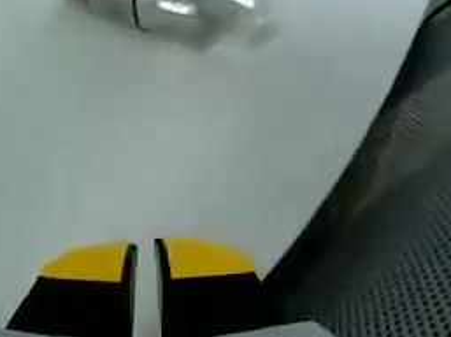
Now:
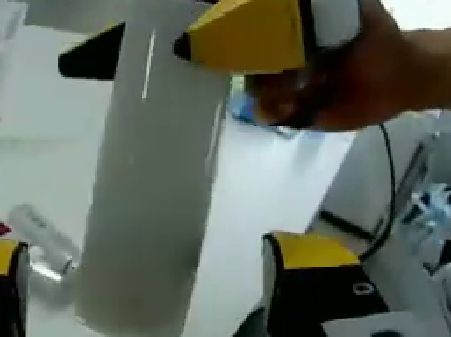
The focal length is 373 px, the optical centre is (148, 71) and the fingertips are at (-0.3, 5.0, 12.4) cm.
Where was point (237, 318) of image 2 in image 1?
[410, 35]
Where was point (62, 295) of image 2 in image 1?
[201, 28]
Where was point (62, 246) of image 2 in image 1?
out of view
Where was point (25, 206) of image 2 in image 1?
out of view
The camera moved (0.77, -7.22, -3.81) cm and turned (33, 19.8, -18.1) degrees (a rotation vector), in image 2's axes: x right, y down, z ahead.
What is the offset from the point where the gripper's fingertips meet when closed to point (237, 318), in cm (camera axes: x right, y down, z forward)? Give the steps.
Match in image 1: (410, 35)
Lens distortion: too large to triangulate
Depth by eye ≈ 27.6 cm
Right of the camera ≈ 8.1 cm
Down from the camera ≈ 22.4 cm
Offset = (right, down, depth) − fingertips = (8.1, 22.4, 27.6) − (-0.3, 5.0, 12.4) = (8.4, 17.4, 15.2) cm
Would the fingertips close on that exact spot? no
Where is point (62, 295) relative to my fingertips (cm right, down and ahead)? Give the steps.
Match in image 1: (201, 28)
Lens distortion: too large to triangulate
Depth by eye ≈ 25.3 cm
Right of the camera ≈ -6.9 cm
Down from the camera ≈ 17.9 cm
Offset = (right, down, depth) − fingertips = (-6.9, 17.9, 25.3) − (-0.3, 5.0, 12.4) = (-6.6, 12.9, 12.9) cm
Would the fingertips close on that exact spot? no
